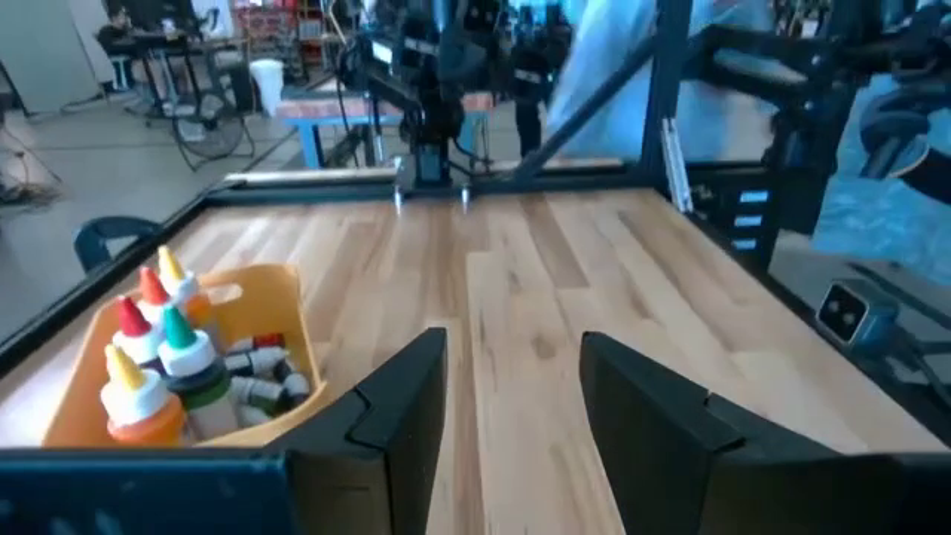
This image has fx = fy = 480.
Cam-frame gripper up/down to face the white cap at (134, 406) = down
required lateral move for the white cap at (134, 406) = left
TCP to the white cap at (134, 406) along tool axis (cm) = 11.4
